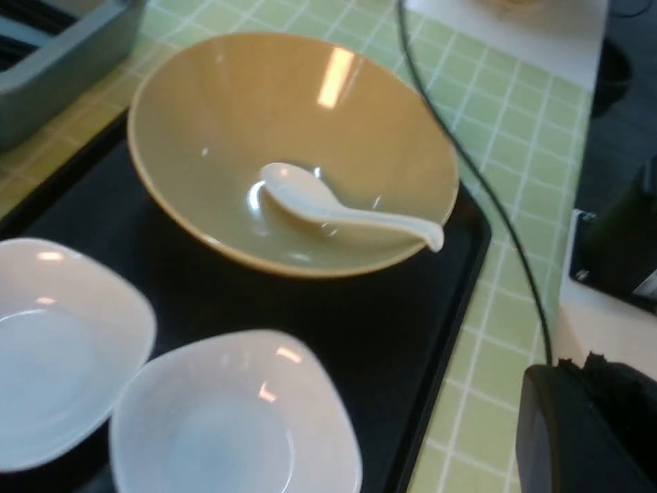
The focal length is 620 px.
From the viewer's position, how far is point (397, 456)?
37.8 centimetres

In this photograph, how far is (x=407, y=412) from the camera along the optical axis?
397 mm

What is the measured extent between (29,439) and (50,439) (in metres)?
0.01

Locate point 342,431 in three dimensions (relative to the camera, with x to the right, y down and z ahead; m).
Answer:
(0.008, 0.105, 0.351)

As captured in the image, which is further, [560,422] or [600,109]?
[600,109]

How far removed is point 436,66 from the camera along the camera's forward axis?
655 millimetres

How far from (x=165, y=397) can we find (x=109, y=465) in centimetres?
4.6

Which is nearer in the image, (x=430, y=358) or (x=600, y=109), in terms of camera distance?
(x=430, y=358)

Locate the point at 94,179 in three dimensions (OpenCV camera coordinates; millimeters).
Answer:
(-171, -49, 459)

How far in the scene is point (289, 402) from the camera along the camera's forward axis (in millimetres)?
368

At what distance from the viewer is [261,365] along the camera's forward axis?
0.37m

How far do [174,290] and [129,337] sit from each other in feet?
0.19

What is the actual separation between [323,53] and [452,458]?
314 mm

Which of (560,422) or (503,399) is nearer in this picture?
(560,422)

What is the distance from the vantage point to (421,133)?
462mm

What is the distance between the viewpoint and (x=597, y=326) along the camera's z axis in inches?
19.44

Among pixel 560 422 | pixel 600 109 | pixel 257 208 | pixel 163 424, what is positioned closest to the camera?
pixel 560 422

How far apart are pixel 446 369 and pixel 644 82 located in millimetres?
1854

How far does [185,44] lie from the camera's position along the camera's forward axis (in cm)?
58.4

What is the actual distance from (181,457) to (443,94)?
0.44 metres

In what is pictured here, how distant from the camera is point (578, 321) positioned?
49.3 centimetres

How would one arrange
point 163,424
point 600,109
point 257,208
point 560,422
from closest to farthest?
point 560,422, point 163,424, point 257,208, point 600,109

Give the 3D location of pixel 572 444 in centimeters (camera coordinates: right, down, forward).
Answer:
(3.5, 2.8, 8.7)
